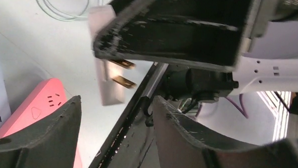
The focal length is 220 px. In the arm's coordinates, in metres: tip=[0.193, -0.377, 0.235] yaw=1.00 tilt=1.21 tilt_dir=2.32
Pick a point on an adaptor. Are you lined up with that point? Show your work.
Adaptor: at (109, 84)
Spot straight below the gripper: (116, 101)
Gap right in the image ~ -0.010 m
Gap up in the image ~ 0.009 m
Image right, in the arm's axes = (cos(yaw), sin(yaw)) = (cos(1.00), sin(1.00)) = (0.540, 0.841)
Image up, in the arm's axes = (-sin(yaw), cos(yaw)) = (-0.841, 0.540)
Move = gap right * image right + gap up * image up = -0.010 * (0.540, 0.841) + 0.009 * (-0.841, 0.540) = (-0.013, -0.004) m
New position = tip + move = (0.193, -0.377) + (-0.013, -0.004) = (0.180, -0.381) m
Length of the move = sqrt((-0.013)**2 + (-0.004)**2) = 0.014 m
Lined up (within 0.02 m)? 0.014 < 0.02, so yes
